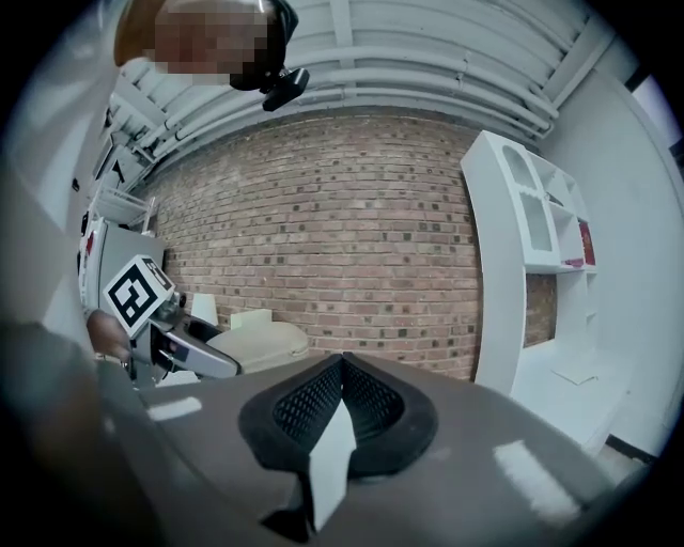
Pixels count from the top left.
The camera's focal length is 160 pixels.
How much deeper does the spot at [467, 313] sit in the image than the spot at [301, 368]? 23 in.
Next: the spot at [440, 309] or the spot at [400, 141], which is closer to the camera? The spot at [440, 309].
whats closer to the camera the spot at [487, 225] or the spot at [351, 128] The spot at [487, 225].
